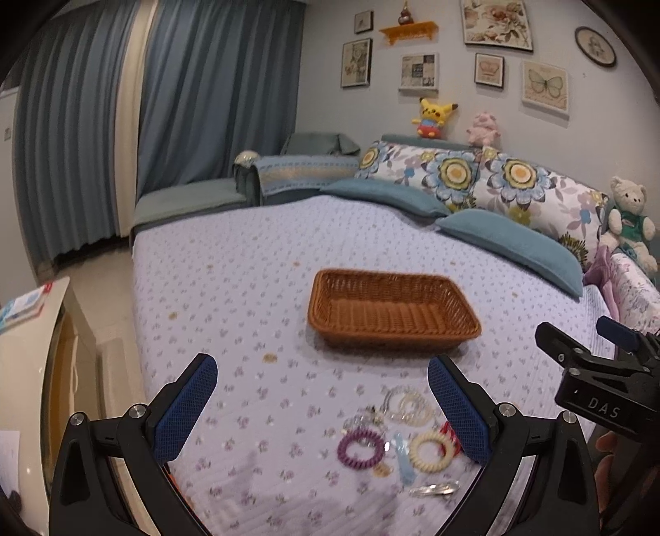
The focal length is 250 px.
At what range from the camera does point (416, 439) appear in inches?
10.03

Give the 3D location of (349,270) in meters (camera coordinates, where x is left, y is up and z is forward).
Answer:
(-0.050, 0.023, 0.517)

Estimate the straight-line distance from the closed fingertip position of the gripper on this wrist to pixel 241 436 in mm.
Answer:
212

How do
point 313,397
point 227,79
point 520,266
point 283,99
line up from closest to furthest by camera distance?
point 313,397, point 520,266, point 227,79, point 283,99

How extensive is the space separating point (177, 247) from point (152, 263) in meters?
0.116

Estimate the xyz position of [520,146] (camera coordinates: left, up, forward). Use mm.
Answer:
(-1034, 716, 900)

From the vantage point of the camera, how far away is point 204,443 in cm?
23.1

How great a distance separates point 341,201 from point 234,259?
0.734 metres

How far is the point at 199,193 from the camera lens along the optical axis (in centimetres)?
151.3

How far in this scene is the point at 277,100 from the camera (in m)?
2.030

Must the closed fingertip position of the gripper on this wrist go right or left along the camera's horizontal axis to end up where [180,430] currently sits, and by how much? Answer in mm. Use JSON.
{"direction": "left", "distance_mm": 52}

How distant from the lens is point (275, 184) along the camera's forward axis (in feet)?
3.964

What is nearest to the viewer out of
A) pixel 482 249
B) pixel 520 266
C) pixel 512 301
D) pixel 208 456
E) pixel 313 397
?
pixel 208 456

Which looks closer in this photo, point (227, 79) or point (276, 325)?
point (276, 325)

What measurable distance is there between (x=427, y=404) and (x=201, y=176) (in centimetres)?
238.4

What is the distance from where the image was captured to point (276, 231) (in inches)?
33.94

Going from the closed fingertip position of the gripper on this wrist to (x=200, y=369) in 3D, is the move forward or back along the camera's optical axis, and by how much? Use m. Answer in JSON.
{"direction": "back", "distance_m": 0.038}

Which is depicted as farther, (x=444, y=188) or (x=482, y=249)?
(x=444, y=188)

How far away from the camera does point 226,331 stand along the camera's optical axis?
16.17 inches

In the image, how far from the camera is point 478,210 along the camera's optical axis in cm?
87.1

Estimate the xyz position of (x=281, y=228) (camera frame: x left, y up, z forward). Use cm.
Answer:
(15.1, 19.0, 88.3)

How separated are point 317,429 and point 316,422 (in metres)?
0.010

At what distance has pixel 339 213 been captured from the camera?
102.1 centimetres

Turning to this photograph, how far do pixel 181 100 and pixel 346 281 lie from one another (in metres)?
2.210

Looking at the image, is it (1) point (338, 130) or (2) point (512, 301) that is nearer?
(2) point (512, 301)

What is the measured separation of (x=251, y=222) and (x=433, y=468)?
934 millimetres

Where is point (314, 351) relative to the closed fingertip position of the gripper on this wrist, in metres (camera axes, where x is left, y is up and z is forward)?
(0.016, -0.075, 0.262)
